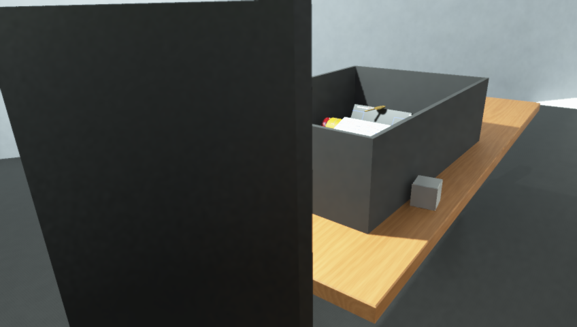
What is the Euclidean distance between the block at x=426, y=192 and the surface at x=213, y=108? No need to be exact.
Close to 53 centimeters.
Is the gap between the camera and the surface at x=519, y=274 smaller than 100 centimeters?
No.
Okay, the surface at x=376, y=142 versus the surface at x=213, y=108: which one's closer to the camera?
That would be the surface at x=213, y=108.
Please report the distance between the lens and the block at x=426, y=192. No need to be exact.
The block at x=426, y=192 sits about 75 centimeters away.
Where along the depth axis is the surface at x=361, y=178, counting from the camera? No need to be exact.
I'd say 66 centimeters.
